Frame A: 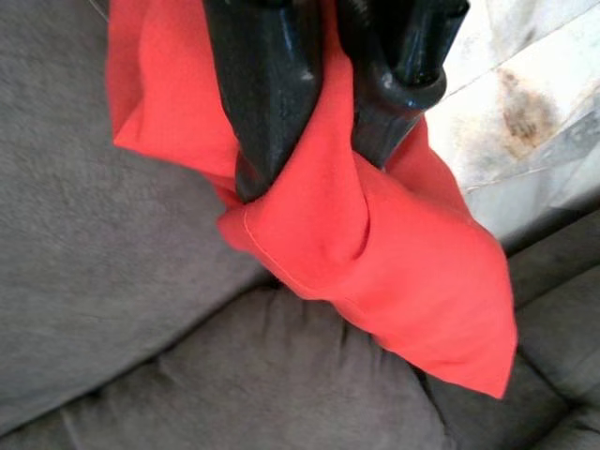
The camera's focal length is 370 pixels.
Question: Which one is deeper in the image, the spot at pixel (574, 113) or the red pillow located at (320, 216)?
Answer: the spot at pixel (574, 113)

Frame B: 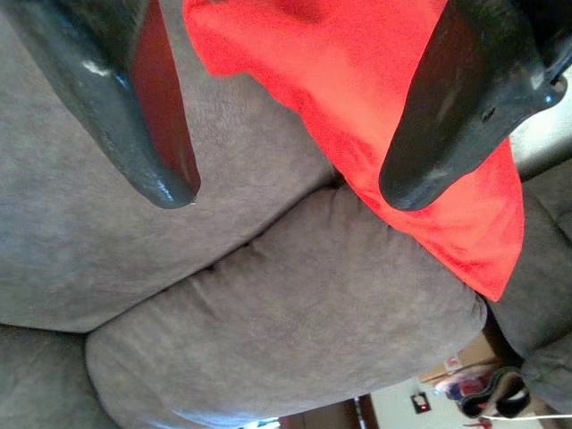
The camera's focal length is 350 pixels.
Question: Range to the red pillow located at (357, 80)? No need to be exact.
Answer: 184mm

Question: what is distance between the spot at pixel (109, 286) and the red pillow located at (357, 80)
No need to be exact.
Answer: 387mm

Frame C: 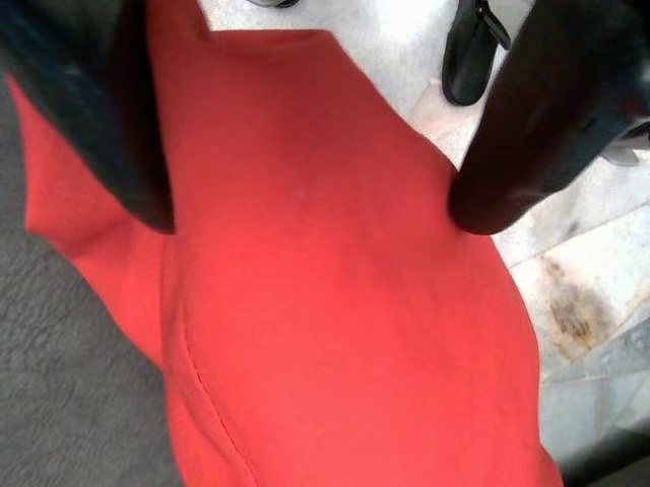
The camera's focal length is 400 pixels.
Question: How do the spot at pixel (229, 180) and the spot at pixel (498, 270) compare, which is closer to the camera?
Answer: the spot at pixel (229, 180)

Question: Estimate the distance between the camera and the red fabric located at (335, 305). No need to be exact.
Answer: 75mm

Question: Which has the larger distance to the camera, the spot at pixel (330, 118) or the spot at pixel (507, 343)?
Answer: the spot at pixel (507, 343)

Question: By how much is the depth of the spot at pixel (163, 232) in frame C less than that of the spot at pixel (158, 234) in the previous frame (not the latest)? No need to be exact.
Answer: 280mm

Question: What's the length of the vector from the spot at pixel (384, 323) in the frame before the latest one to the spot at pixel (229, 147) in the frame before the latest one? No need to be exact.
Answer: 228mm

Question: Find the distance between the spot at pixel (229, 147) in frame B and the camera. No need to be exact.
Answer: 315mm

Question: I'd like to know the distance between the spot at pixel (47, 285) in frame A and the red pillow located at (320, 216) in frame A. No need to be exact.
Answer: 227mm

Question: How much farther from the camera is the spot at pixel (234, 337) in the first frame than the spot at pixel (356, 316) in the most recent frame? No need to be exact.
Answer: 196mm

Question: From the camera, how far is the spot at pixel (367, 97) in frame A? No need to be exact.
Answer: 61mm

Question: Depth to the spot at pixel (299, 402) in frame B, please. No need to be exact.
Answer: 452mm

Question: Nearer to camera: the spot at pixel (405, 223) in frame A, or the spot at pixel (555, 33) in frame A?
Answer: the spot at pixel (405, 223) in frame A

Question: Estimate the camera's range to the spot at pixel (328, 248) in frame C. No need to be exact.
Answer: 75mm

